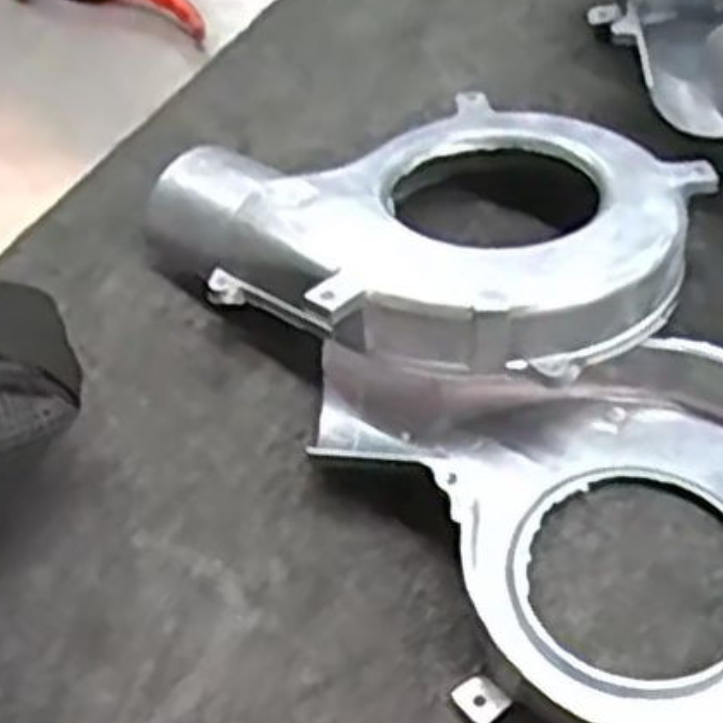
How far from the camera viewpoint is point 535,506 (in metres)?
0.425

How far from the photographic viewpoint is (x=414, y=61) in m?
0.599

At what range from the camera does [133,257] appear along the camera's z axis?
512 mm

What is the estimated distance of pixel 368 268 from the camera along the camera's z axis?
43.1cm

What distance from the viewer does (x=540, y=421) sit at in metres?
0.455

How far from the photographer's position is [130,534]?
42.9cm

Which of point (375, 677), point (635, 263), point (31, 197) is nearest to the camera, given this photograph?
point (375, 677)

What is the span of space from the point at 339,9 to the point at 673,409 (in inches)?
10.96

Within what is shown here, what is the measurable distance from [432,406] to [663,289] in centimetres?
9.4

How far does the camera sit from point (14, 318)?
1.355ft

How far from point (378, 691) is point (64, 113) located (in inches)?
12.90

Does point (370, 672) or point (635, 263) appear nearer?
point (370, 672)

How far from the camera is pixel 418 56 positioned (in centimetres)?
59.9

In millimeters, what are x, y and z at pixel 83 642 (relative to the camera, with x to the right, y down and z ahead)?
(-95, 96, 400)

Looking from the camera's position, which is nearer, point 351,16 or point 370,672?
point 370,672

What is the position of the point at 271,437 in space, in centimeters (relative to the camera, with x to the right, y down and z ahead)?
(-3.4, 2.9, 45.3)

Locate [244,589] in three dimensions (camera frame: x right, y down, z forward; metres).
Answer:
(-0.041, 0.079, 0.409)

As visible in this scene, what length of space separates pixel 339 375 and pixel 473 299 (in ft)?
0.224

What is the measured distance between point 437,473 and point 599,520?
66mm

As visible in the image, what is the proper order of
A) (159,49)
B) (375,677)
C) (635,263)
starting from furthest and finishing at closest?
(159,49)
(635,263)
(375,677)

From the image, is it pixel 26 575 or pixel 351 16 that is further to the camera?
pixel 351 16

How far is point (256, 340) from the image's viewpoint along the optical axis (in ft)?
1.575

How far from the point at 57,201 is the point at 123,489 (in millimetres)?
158
